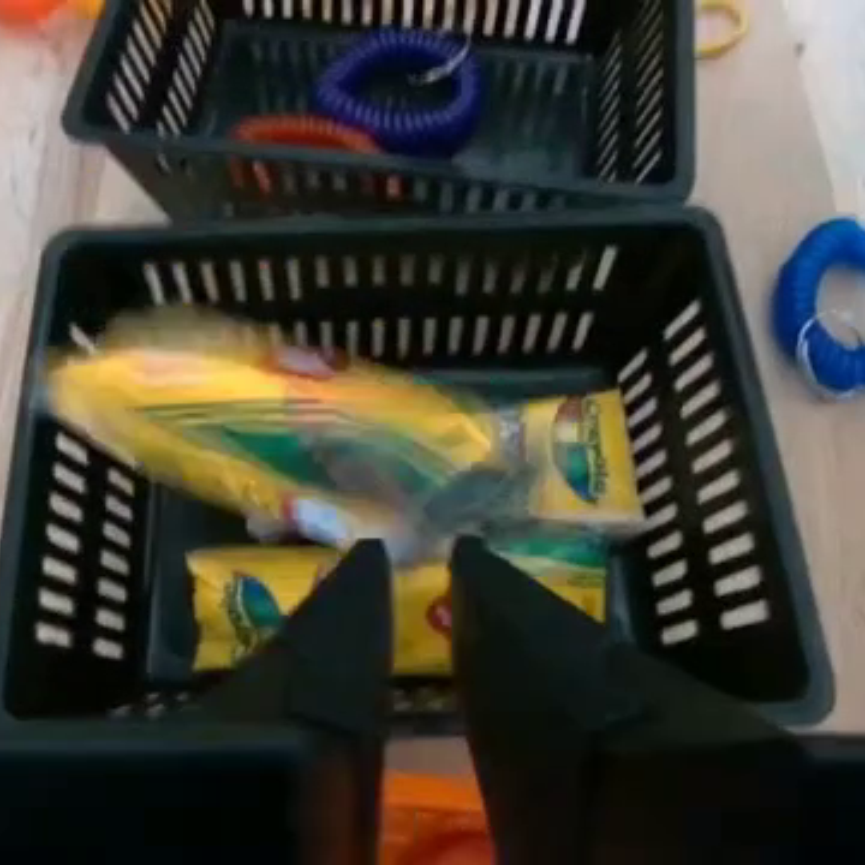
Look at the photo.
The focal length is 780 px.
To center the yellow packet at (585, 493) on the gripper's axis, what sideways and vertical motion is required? Shift 0.048 m to the right and 0.022 m down.
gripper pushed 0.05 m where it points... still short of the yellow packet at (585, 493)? yep
